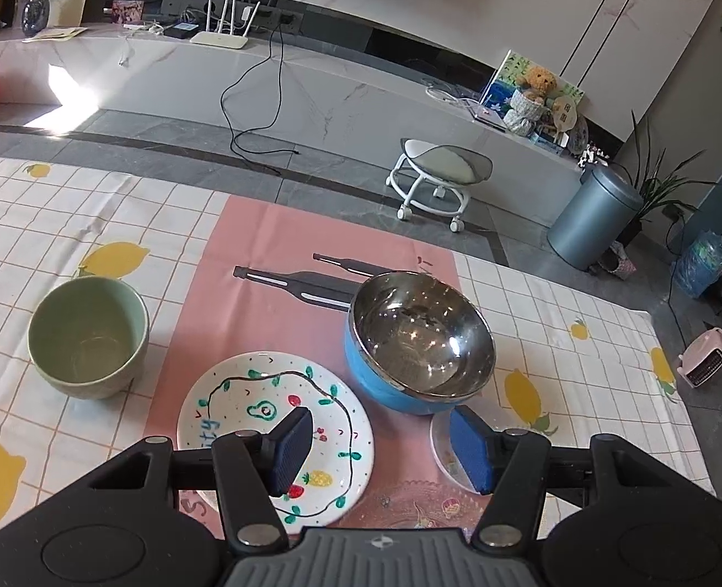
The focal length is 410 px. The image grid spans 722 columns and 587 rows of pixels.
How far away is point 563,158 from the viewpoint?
1.492 meters

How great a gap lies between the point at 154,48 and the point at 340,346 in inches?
54.27

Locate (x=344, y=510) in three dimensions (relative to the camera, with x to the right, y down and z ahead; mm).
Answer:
(-13, 149, 256)

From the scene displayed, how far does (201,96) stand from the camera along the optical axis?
1273mm

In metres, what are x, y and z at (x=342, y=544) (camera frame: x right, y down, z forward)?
(-0.003, 0.039, 0.056)

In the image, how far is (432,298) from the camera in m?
0.358

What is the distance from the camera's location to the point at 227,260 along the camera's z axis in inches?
15.57

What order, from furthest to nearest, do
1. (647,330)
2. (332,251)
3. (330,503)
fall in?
(647,330), (332,251), (330,503)

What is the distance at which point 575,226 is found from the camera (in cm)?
144.7

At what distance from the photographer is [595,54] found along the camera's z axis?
1.296m

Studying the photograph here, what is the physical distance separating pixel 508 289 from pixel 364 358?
0.306m

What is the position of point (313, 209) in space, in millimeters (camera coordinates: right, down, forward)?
(-141, -245, 1188)

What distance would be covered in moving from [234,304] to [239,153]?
3.550 feet

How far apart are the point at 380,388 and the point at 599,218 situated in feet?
4.691

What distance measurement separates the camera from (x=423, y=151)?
1269mm

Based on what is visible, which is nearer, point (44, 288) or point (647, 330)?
point (44, 288)

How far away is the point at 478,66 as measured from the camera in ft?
4.759

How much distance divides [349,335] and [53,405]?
9.48 inches

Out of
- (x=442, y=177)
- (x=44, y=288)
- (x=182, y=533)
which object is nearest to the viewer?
(x=182, y=533)

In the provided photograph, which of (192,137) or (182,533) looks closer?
(182,533)

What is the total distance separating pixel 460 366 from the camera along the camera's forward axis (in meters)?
0.335

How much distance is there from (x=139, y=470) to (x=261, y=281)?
1.042ft

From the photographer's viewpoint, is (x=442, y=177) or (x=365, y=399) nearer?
(x=365, y=399)
